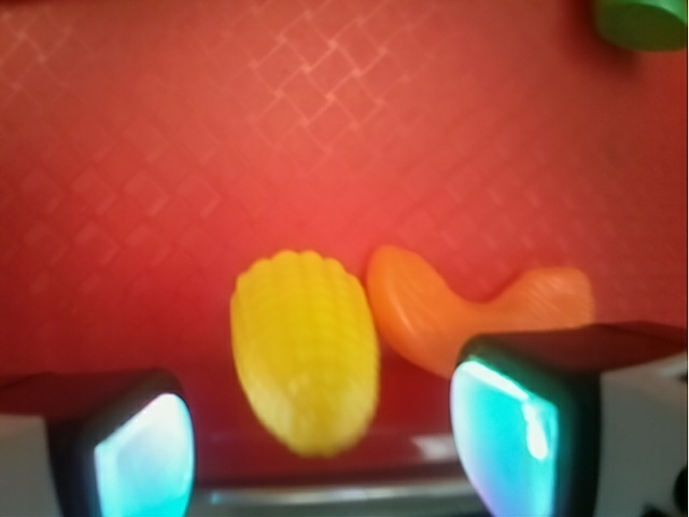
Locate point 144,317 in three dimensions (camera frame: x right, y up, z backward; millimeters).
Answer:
(-42, -12, -81)

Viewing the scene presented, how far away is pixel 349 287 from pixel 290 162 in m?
0.032

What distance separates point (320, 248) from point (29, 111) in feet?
0.234

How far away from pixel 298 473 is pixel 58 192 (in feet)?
0.272

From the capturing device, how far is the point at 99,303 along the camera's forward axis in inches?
3.11

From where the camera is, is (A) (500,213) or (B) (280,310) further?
(A) (500,213)

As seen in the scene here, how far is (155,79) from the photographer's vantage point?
2.93 inches

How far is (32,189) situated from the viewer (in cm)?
7.3

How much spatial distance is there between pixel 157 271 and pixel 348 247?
45mm

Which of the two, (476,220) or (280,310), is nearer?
(280,310)

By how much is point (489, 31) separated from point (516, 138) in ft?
0.090

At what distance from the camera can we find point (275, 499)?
0.256 feet

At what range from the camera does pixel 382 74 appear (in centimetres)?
8.2

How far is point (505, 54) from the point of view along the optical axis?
0.085 meters

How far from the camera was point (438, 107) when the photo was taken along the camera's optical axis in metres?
0.085

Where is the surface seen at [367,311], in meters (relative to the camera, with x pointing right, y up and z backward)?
(0.009, -0.010, -0.077)

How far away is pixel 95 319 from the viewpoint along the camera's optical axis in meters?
0.079

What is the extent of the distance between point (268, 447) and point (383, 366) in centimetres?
3.3

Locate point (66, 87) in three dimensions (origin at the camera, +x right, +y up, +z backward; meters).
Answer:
(-0.057, 0.038, -0.072)

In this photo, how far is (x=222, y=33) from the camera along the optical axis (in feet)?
0.246
